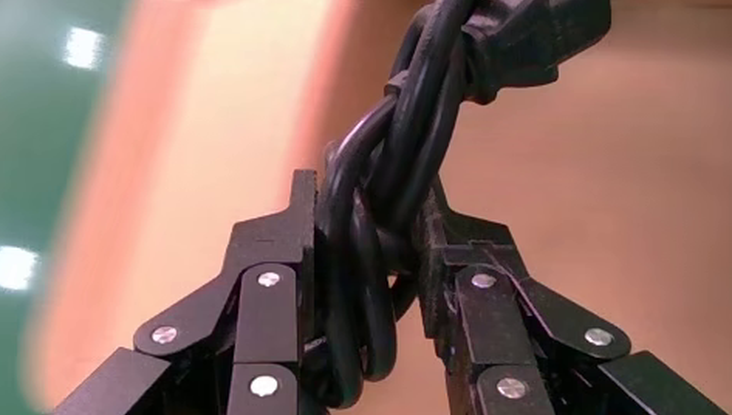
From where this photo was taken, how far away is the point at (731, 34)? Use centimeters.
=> 25.0 centimeters
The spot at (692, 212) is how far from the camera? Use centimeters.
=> 24.7 centimeters
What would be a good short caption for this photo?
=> Robot gripper with a black power cord
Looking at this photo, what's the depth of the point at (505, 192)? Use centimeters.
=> 28.4 centimeters
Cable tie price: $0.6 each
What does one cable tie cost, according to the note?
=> $0.6
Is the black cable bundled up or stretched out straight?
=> The cable is bundled up in loops.
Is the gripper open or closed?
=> Partly open, around a cable
